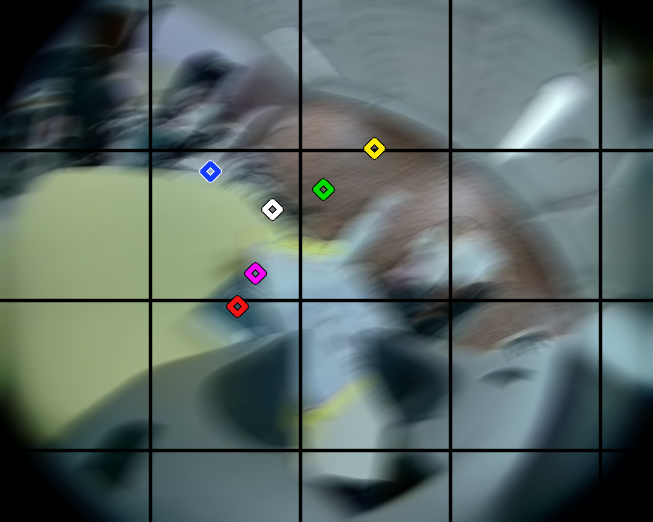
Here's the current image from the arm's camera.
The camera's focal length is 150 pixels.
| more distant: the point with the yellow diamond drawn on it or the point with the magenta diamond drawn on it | point with the yellow diamond drawn on it |
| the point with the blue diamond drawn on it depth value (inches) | 87.2 |
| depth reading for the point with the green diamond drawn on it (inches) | 101.6 |
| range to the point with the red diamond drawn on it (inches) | 5.6 |
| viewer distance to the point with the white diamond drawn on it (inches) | 82.7 |
